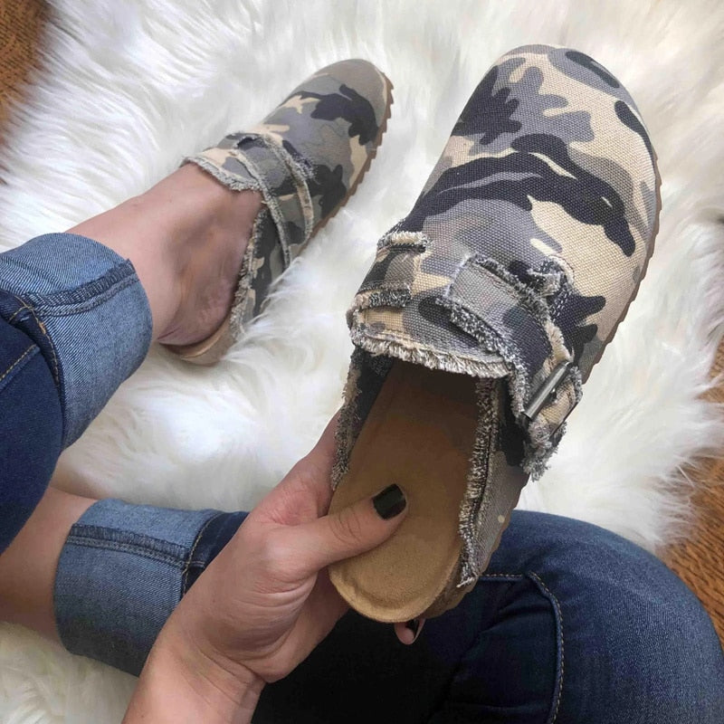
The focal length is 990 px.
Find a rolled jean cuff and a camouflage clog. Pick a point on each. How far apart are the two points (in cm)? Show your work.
Rolled jean cuff: at (130, 576), depth ≈ 47.2 cm
Camouflage clog: at (509, 276), depth ≈ 41.7 cm
Difference across the image ≈ 22.0 cm
Depth difference = 47.2 - 41.7 = 5.5 cm
Total distance = √(difference across the image² + depth difference²) = √(22.0² + 5.5²) = 22.7 cm
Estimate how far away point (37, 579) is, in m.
0.481
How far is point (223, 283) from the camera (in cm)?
55.4
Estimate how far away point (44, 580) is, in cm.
48.0
